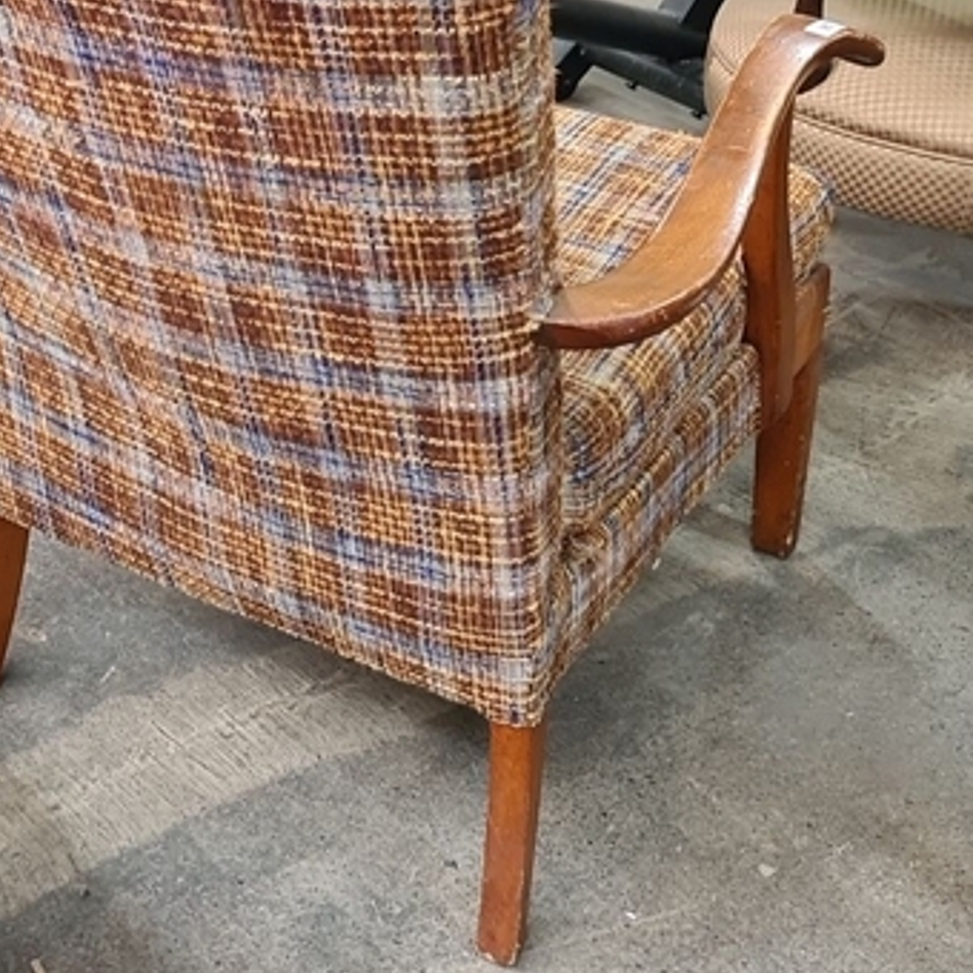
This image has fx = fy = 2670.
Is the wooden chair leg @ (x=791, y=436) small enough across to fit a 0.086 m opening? yes
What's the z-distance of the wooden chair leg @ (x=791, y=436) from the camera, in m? 2.736 m
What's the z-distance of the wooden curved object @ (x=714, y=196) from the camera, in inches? 86.5 in
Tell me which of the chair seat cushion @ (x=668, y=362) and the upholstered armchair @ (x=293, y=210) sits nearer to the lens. the upholstered armchair
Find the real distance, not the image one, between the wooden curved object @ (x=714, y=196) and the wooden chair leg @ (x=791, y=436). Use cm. 61.3 cm
